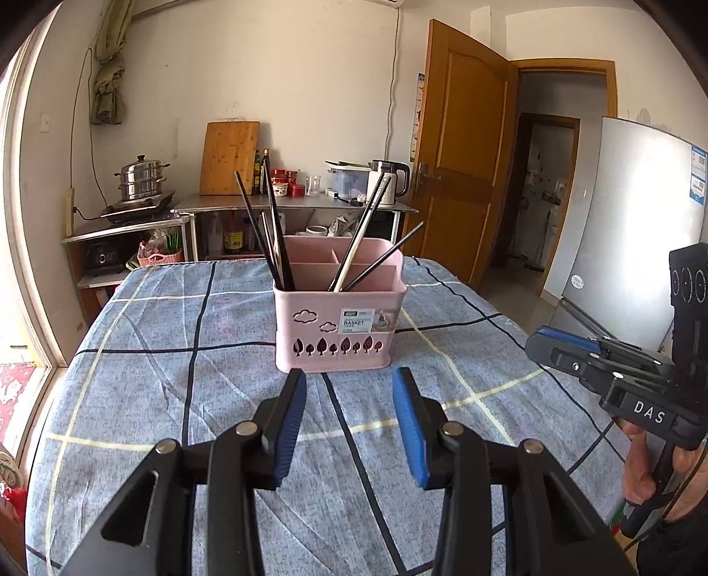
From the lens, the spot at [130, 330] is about 0.322 m away.
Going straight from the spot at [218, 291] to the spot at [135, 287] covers 0.201 m.
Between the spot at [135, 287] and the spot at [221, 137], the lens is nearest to the spot at [135, 287].
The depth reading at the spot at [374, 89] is 1.442 m.
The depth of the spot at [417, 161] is 1.404 m.
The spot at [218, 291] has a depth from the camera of 0.464 m.
